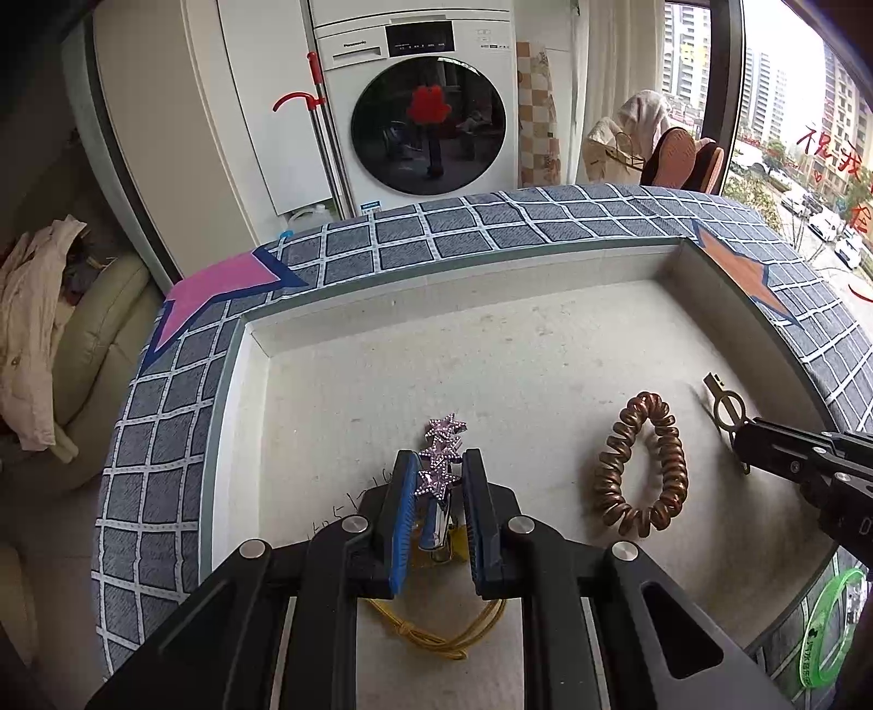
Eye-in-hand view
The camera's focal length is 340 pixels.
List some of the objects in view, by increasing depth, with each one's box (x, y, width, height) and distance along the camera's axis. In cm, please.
- brown spiral hair tie: [594, 392, 95, 145], 11.7 cm
- white shallow tray: [201, 243, 631, 467], 16.3 cm
- brown slipper: [639, 127, 57, 61], 52.3 cm

